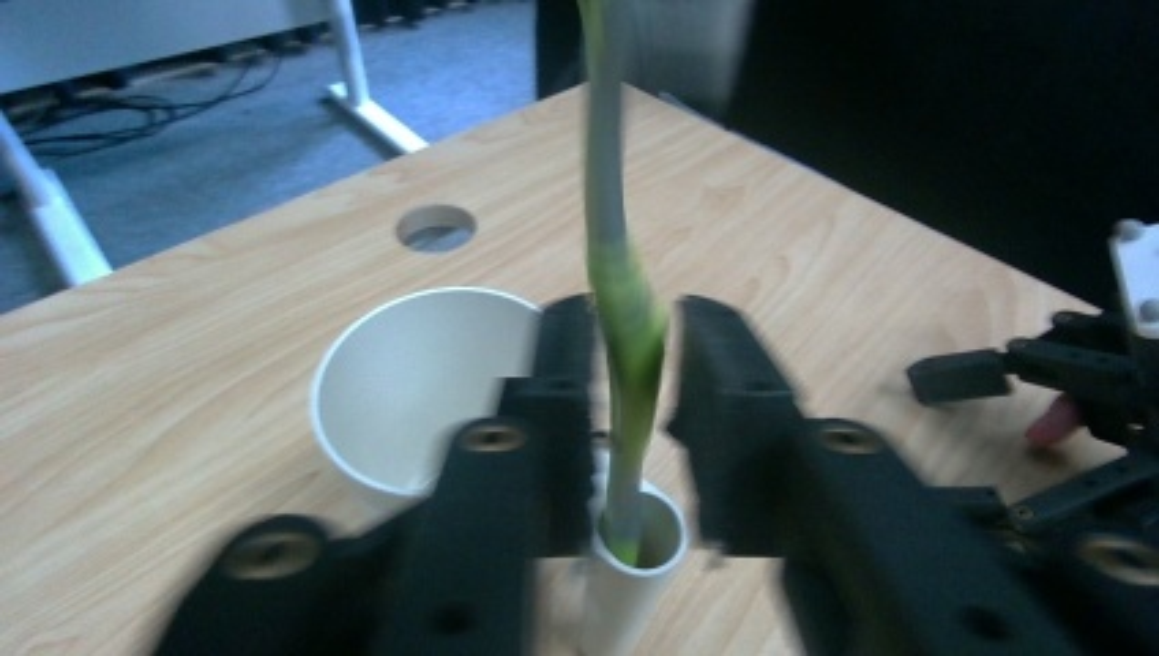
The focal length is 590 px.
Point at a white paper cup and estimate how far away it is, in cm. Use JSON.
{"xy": [416, 367], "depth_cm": 20.2}
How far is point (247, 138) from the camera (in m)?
1.460
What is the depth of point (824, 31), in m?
1.024
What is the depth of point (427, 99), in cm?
164.1
